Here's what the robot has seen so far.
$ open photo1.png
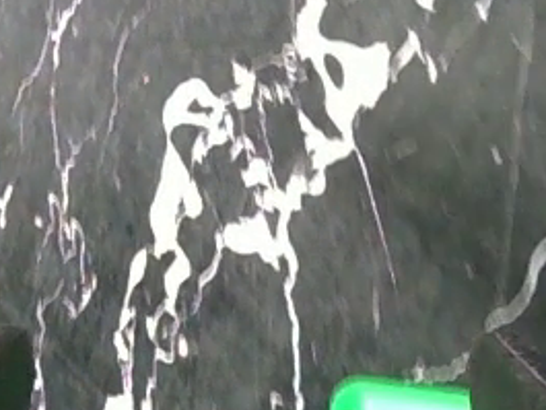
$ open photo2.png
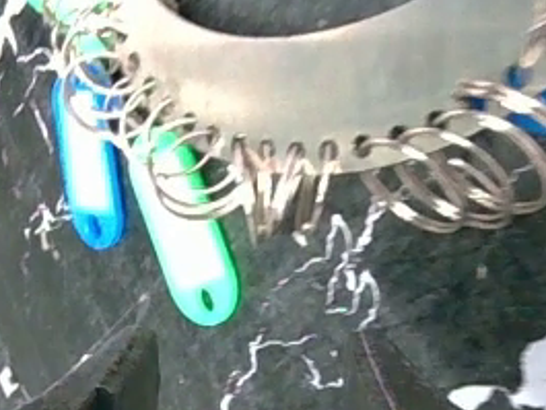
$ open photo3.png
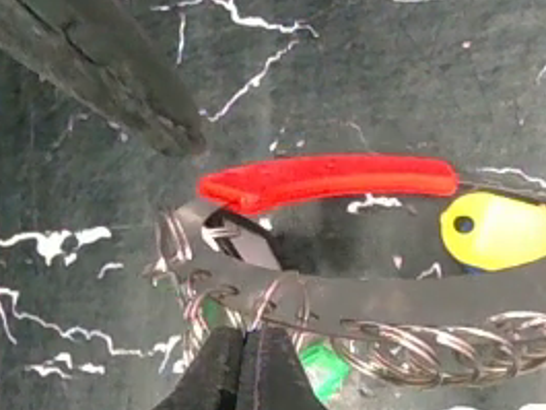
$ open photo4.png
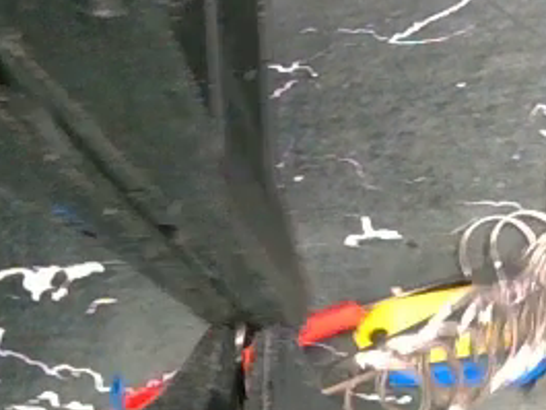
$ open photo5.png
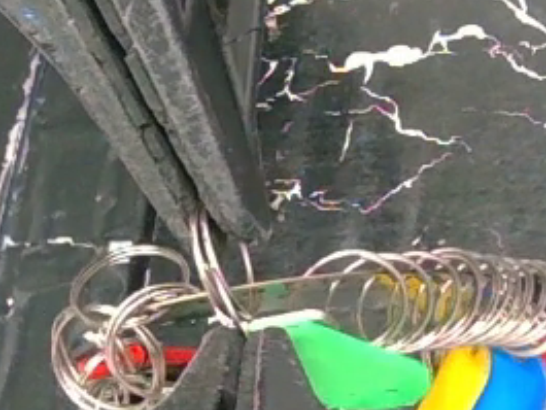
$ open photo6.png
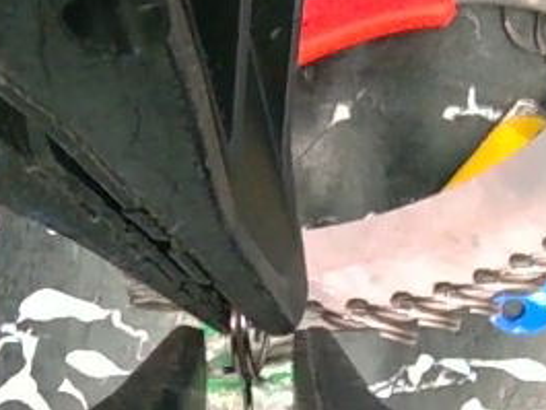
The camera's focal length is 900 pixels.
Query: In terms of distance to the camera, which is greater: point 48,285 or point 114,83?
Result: point 48,285
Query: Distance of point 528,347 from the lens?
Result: 22.9 cm
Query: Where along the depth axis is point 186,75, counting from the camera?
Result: 8.3 cm
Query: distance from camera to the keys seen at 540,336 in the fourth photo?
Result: 25.5 cm
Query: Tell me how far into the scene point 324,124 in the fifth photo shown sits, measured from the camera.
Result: 33.3 cm
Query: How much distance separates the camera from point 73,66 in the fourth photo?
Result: 10.5 cm
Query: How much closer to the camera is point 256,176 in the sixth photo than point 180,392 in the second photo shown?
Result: 10.9 cm
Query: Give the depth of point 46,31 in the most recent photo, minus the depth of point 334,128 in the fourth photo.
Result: -21.1 cm
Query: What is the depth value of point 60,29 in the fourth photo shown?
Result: 10.0 cm
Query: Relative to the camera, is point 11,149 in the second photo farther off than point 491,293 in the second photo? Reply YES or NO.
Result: YES
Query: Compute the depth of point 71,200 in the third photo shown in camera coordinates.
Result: 29.7 cm
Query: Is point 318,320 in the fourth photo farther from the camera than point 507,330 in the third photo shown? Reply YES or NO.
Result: YES
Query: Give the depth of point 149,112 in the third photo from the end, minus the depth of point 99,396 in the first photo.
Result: -17.1 cm
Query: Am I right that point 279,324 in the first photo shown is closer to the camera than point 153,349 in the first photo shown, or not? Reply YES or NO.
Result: YES
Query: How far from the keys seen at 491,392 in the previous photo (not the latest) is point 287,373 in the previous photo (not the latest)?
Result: 13.9 cm
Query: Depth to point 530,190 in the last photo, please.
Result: 17.2 cm
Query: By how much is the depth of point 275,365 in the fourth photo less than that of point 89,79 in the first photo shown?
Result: 14.6 cm
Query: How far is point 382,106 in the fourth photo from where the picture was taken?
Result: 28.1 cm
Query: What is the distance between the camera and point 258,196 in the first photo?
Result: 22.6 cm
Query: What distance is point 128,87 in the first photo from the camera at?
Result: 25.2 cm
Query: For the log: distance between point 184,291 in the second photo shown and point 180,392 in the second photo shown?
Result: 3.0 cm
